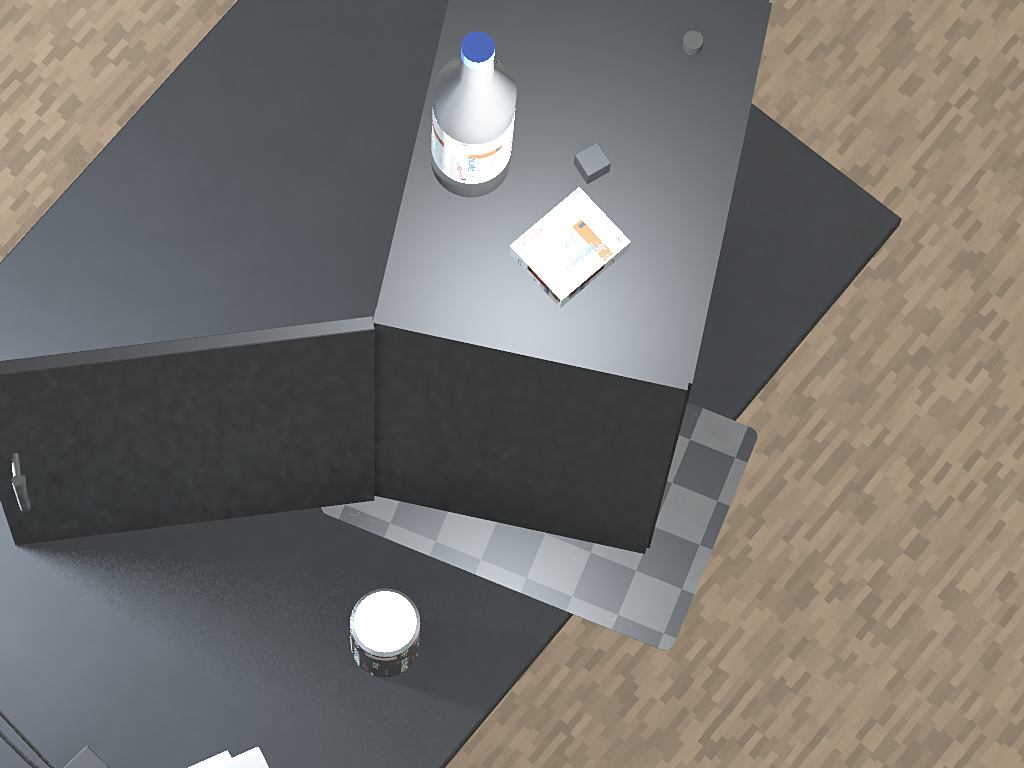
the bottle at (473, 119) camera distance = 12 ft
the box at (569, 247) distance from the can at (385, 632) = 2 ft
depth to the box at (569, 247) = 13 ft
